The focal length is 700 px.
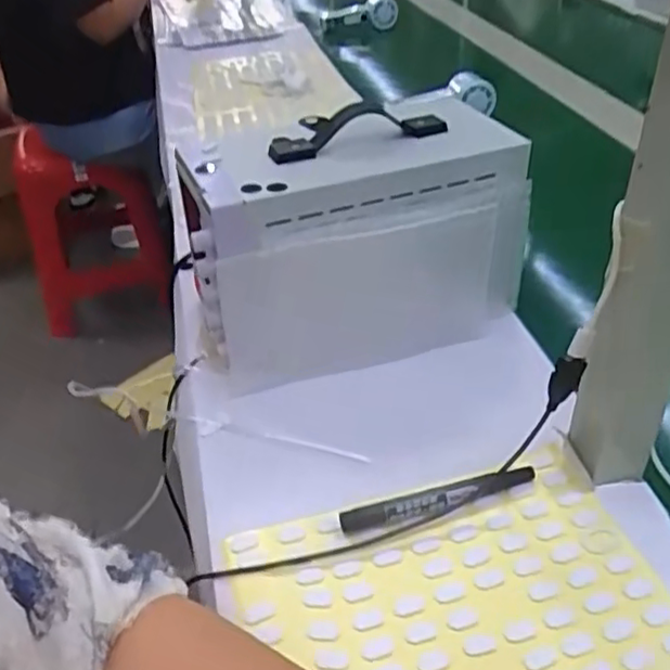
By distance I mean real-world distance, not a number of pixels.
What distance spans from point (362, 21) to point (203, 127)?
56.6cm

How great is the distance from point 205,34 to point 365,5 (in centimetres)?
35.3

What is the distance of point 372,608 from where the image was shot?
40.0 centimetres

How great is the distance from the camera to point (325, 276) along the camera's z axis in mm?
515

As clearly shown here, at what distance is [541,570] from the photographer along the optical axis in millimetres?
416

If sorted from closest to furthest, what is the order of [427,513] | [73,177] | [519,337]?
1. [427,513]
2. [519,337]
3. [73,177]

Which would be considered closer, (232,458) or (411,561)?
(411,561)

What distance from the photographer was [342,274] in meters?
0.515

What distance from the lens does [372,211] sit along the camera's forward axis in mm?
530

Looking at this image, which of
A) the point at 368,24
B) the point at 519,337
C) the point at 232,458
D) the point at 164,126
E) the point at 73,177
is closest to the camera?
the point at 232,458

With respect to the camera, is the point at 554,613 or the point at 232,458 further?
the point at 232,458

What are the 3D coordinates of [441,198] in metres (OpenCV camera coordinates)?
(0.085, -0.108, 0.557)

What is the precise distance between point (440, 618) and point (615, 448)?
0.167m

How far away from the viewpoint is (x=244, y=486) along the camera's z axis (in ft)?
1.764

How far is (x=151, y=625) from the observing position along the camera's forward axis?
33.6cm

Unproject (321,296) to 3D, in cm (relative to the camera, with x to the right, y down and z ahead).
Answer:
(-1.0, -2.9, 52.6)

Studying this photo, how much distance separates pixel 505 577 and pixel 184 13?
1574 millimetres

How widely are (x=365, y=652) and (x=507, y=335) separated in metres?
0.318

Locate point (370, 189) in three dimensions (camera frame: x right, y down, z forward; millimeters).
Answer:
(26, -108, 518)

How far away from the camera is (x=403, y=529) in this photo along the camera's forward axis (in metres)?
0.441

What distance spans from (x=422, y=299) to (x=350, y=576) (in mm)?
231

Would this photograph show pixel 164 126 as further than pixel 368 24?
No
